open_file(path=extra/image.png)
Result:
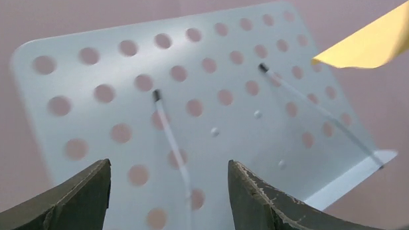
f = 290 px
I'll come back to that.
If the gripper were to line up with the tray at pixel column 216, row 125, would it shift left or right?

Right

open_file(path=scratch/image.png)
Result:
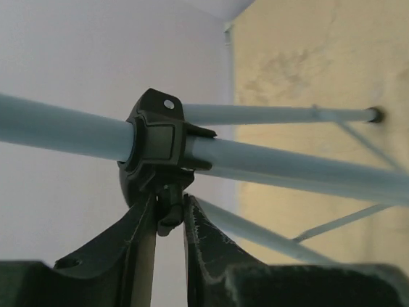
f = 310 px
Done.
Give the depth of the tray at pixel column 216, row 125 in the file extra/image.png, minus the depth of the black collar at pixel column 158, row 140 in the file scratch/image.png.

18.7 cm

